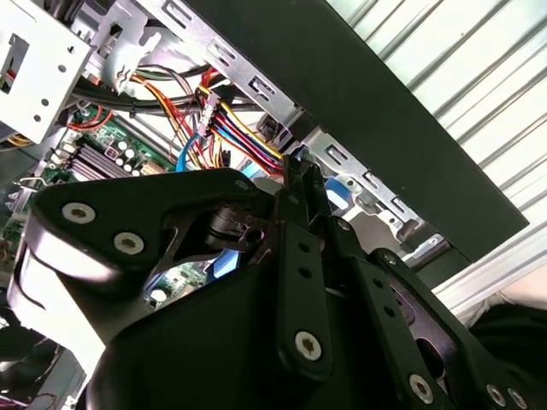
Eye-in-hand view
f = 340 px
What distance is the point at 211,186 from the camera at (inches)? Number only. 4.2
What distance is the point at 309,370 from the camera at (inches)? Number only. 2.4
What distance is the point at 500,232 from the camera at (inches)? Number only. 7.0
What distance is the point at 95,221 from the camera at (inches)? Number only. 2.9
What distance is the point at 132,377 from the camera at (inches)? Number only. 2.1
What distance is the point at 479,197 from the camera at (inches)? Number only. 6.6
